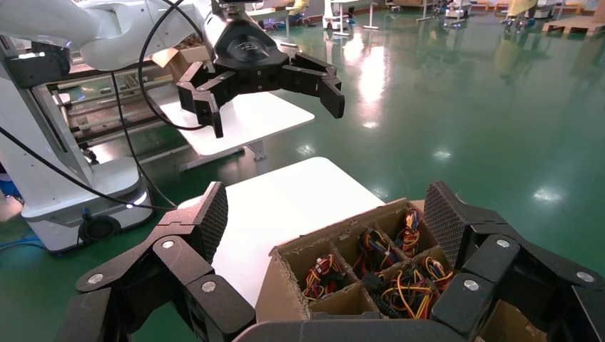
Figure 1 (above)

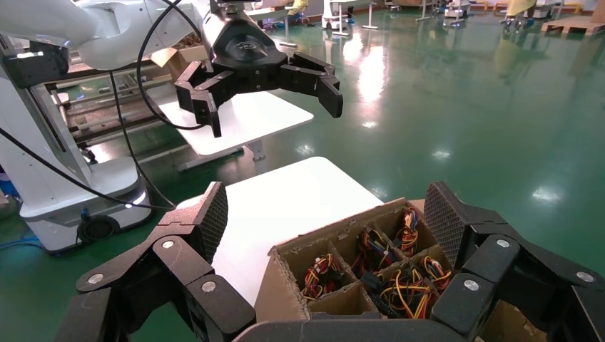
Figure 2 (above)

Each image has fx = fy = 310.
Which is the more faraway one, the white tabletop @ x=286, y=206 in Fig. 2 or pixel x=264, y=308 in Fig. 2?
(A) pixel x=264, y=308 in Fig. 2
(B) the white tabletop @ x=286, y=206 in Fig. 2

B

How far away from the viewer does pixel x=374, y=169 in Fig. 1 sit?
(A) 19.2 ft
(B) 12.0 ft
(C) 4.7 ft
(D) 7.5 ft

D

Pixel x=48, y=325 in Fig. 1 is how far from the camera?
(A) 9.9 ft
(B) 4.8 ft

B

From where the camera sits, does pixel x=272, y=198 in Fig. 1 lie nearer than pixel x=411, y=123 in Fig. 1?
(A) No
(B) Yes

B

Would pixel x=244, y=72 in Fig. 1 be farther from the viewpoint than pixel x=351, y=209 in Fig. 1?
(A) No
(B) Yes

A

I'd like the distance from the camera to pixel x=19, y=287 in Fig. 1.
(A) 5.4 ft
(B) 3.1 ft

A

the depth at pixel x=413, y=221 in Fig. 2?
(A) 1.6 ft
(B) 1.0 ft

A

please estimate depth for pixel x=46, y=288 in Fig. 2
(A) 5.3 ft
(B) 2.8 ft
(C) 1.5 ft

A

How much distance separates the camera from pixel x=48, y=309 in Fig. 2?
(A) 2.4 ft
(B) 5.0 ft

B

